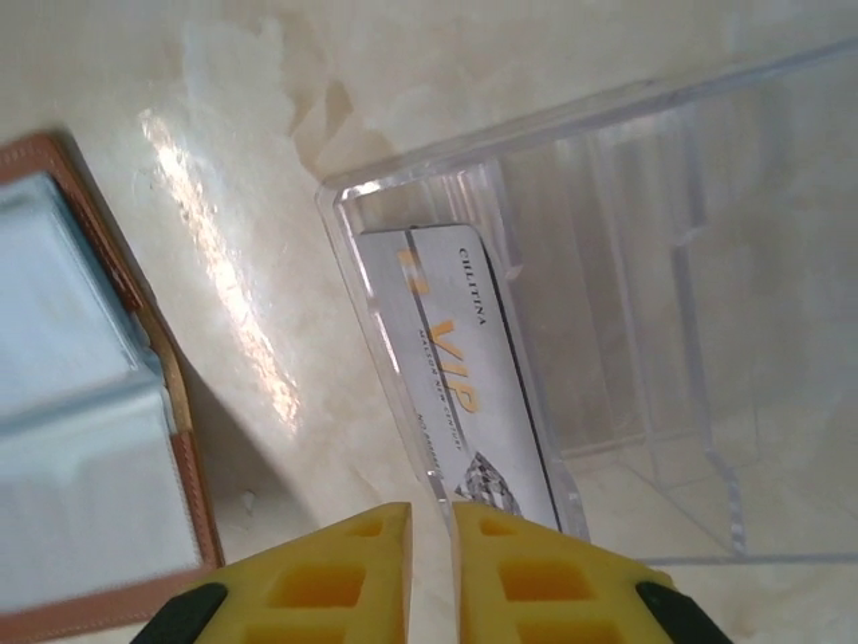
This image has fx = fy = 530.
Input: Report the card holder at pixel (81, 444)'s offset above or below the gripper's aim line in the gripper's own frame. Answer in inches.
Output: Down: 1.6in
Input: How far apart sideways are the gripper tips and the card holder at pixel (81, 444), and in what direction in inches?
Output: Left: 4.7in
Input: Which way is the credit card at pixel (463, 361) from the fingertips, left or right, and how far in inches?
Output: Right: 0.3in
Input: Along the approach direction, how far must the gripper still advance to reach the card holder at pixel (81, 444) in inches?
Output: 3.0in
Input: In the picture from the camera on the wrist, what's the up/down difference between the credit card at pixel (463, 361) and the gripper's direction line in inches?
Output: Up: 0.3in
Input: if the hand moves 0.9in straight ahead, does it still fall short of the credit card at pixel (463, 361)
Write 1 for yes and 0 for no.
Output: 1
